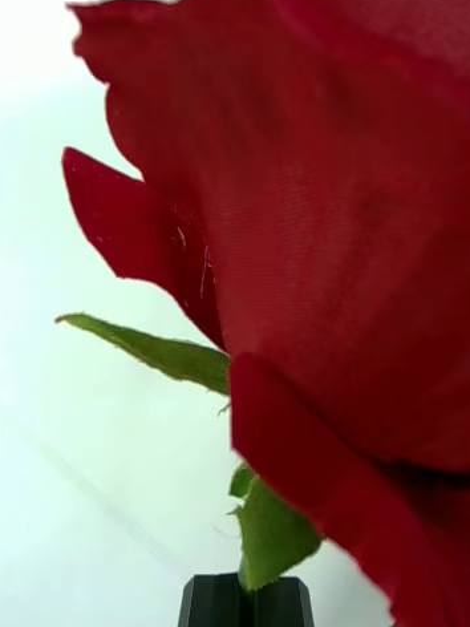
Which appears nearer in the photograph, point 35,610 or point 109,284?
point 35,610

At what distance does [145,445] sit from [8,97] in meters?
0.21

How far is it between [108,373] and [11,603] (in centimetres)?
10.7

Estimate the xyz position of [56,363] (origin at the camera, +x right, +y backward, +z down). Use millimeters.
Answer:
(-87, -256, 24)

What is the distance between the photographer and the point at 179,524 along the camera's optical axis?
0.787 feet

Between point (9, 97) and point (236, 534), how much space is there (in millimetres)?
269

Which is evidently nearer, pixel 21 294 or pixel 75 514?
pixel 75 514

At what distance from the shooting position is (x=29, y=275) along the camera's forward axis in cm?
26.9

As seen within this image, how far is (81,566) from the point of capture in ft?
0.74

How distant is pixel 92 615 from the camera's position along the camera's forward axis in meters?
0.22

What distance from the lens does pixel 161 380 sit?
0.858ft

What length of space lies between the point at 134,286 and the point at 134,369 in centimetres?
4.6

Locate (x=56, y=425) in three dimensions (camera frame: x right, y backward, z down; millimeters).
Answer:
(-84, -246, 53)

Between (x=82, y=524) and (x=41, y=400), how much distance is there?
0.06 m

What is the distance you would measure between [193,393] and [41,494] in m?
0.08

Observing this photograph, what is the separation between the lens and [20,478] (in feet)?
0.77

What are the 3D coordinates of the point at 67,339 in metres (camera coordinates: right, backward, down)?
(-0.083, -0.261, 0.013)

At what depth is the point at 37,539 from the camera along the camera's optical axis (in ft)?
0.75

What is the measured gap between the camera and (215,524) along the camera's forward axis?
0.796ft

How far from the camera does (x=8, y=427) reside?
0.24 meters
